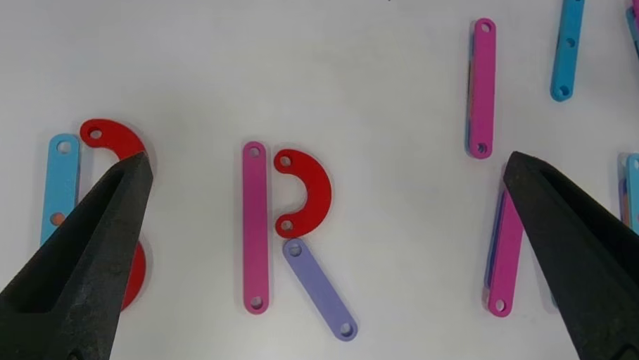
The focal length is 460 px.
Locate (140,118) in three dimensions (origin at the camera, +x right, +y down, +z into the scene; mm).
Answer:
(-137, -47, 340)

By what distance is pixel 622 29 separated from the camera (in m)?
0.469

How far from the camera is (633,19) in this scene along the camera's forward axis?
47.0cm

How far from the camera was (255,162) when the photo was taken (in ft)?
1.144

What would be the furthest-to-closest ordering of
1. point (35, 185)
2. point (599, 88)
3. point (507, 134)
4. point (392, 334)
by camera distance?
point (599, 88) > point (507, 134) > point (392, 334) > point (35, 185)

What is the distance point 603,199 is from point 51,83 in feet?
1.562

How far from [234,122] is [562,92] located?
308mm

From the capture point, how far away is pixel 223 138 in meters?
0.352

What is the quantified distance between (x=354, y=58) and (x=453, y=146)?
4.46 inches

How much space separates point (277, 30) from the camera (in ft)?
1.249

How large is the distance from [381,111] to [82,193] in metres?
0.242

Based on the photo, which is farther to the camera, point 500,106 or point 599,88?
point 599,88

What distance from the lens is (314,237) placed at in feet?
1.159

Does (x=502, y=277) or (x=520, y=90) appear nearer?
(x=502, y=277)

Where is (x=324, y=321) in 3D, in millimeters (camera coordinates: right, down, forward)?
(3, 107, 343)

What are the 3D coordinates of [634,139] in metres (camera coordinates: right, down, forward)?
(0.297, -0.038, 0.442)

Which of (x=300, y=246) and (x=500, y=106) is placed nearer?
(x=300, y=246)

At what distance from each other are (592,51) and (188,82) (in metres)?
0.385

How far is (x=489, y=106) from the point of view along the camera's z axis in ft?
1.311

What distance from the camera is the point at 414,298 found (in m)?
0.362

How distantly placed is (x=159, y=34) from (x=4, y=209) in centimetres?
17.3

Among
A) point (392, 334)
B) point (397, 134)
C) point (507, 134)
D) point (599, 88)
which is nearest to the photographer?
point (392, 334)

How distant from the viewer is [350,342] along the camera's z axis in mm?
344
